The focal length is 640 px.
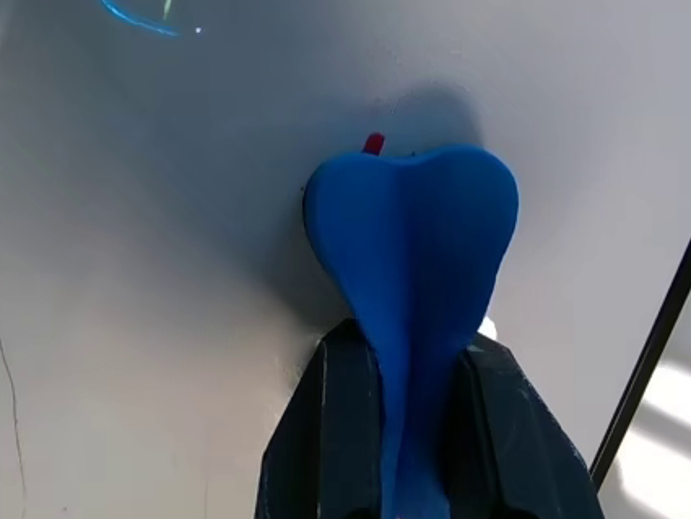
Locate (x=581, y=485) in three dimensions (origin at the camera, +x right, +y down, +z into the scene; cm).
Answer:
(3.1, 3.0, 8.2)

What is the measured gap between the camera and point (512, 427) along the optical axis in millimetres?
89

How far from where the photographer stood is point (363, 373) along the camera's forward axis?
0.321ft

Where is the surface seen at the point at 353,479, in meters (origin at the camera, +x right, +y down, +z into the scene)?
(0.001, 0.028, 0.079)

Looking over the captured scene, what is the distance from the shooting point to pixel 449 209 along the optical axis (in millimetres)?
106

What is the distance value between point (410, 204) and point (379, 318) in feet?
0.065

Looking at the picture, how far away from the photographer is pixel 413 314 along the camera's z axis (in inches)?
4.30

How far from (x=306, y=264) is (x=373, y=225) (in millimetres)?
30

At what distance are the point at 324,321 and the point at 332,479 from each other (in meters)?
0.062

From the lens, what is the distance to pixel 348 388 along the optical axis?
9.4 centimetres

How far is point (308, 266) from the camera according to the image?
5.21 inches

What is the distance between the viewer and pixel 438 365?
0.357 feet

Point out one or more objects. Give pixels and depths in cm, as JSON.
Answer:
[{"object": "blue eraser", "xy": [417, 226], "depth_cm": 10.7}]

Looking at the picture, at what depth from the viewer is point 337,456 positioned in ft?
0.270
